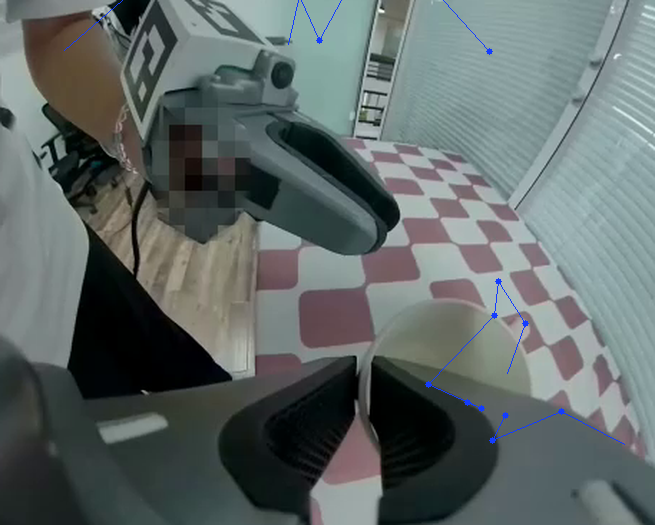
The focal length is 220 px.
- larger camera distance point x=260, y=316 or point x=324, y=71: point x=324, y=71
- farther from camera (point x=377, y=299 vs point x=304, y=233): point x=377, y=299
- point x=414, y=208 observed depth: 39 centimeters
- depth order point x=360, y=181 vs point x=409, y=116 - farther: point x=409, y=116
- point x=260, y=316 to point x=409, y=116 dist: 117 centimeters
